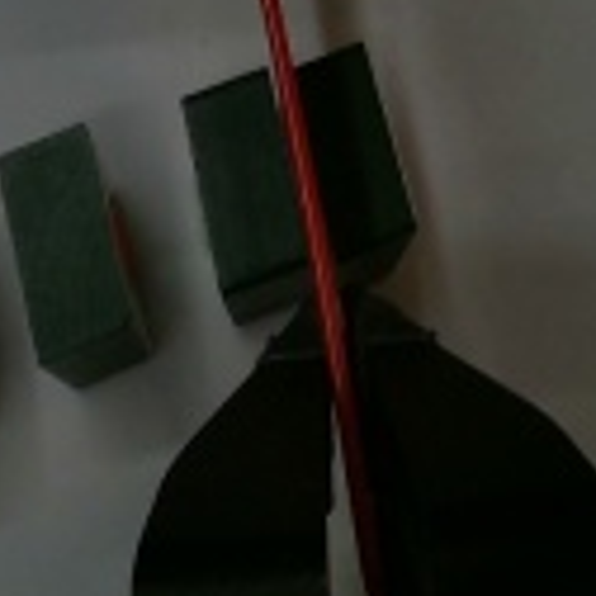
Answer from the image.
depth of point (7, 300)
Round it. around 18 cm
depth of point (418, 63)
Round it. around 19 cm
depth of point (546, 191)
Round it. around 19 cm
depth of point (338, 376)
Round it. around 11 cm
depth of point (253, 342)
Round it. around 18 cm
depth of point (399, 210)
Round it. around 15 cm
